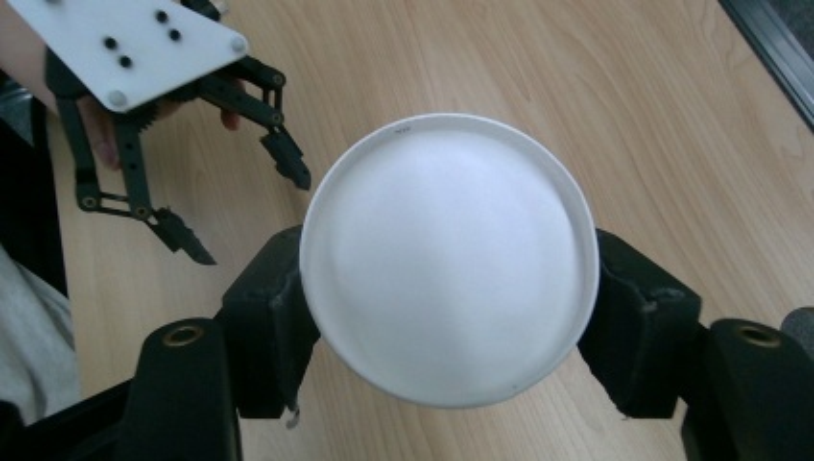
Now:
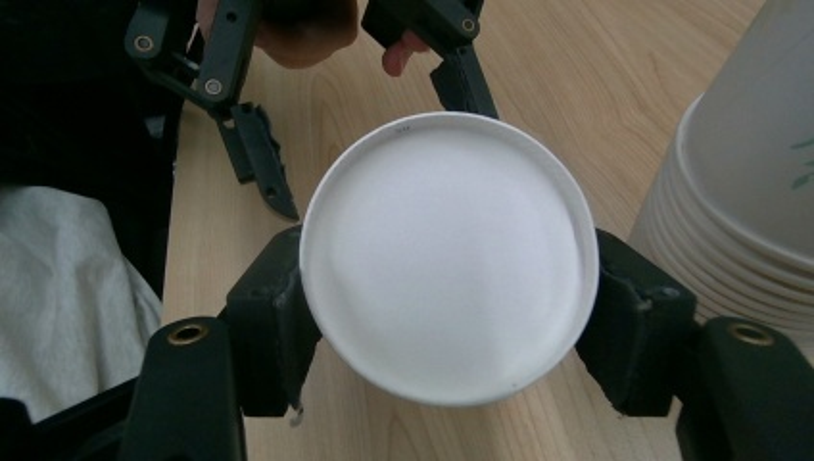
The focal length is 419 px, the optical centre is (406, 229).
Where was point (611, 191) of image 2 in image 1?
hidden
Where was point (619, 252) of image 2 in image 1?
on the gripper
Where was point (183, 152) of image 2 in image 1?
[59, 170]
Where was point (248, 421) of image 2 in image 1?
hidden
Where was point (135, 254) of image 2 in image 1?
[31, 260]
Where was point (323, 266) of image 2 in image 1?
moved
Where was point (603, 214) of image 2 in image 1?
hidden
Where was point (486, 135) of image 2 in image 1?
moved
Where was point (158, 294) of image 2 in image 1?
[64, 296]
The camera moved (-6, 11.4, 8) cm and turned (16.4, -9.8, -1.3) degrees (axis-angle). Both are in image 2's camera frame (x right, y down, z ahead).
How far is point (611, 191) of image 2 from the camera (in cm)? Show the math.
Same point in image 1: hidden, so can't triangulate
Depth by eye ≈ 23.0 cm
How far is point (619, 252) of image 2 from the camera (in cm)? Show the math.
Same point in image 1: it moves with the camera, so can't triangulate
Depth by eye ≈ 8.4 cm
